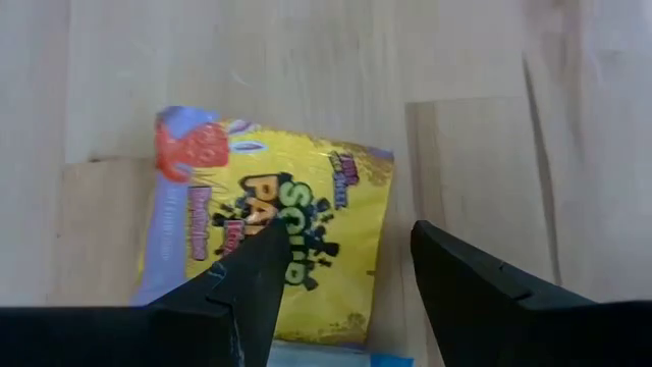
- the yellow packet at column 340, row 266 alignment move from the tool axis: left by 0.5 centimeters and down by 0.8 centimeters
